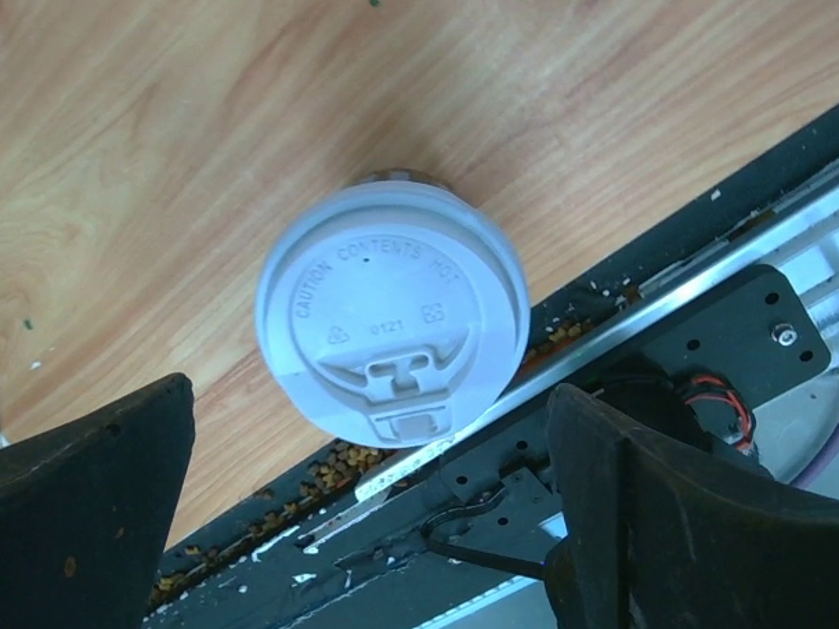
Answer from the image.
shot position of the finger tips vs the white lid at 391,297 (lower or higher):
lower
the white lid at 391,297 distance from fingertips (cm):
3.8
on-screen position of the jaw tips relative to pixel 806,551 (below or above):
above
